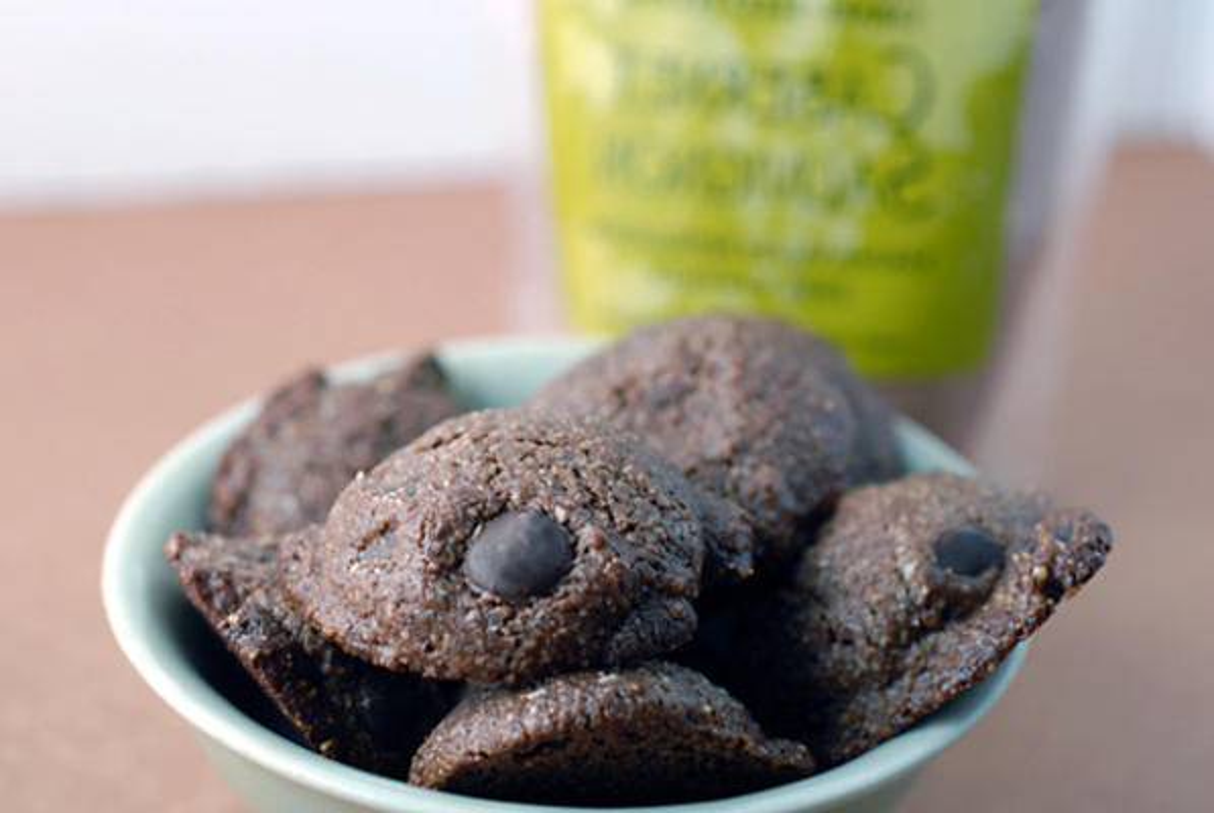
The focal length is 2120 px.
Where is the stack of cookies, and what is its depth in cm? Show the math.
Position in the image: (613, 568)
Endpoints: (173, 568), (1101, 559)
Span in the image = sqrt((1101 - 173)^2 + (568 - 559)^2) = 928 px
True span: about 9.2 cm
Depth = focal length * true span / span in the image = 2120 * 9.2 / 928 = 21.0 cm
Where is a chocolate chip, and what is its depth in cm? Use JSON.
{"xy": [519, 555], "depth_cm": 19.8}
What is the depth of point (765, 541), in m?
0.222
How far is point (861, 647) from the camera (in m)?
0.215
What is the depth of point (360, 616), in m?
0.203
